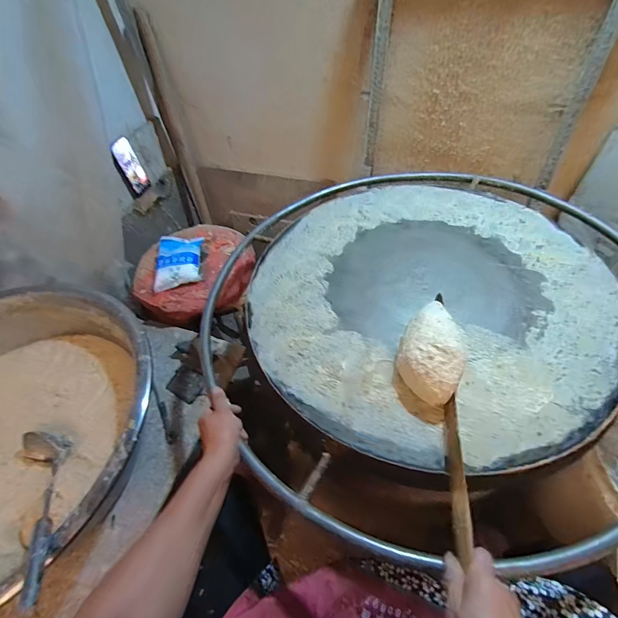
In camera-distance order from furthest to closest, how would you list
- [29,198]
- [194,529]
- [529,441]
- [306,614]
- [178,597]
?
[29,198] > [306,614] > [529,441] > [194,529] > [178,597]

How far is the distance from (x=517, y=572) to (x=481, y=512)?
384 mm

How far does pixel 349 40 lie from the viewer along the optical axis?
2.813 feet

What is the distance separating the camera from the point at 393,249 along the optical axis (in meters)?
0.685

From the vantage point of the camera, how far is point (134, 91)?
1.065 meters

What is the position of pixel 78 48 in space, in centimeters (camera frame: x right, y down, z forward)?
(-51.8, -58.4, 78.8)

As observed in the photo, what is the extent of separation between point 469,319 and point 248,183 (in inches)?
36.92

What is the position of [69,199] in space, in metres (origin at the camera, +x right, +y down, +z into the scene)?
(-0.615, -0.281, 0.900)

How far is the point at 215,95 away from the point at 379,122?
539mm

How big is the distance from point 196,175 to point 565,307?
1116 millimetres

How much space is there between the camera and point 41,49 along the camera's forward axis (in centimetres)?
77.6

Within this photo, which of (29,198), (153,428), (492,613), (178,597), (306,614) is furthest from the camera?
(29,198)

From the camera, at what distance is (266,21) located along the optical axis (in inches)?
39.55

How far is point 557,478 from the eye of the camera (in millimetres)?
651

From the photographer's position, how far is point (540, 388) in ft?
1.637

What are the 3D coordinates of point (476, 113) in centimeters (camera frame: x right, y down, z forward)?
(41.1, -47.9, 86.1)

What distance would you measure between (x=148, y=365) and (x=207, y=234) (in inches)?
19.09

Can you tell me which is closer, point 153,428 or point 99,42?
point 153,428

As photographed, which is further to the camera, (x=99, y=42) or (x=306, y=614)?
(x=99, y=42)

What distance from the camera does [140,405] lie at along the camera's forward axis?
0.573 meters

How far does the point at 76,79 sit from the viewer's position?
2.645 ft

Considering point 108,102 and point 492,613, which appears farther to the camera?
point 108,102

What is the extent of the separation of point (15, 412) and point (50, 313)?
229 mm
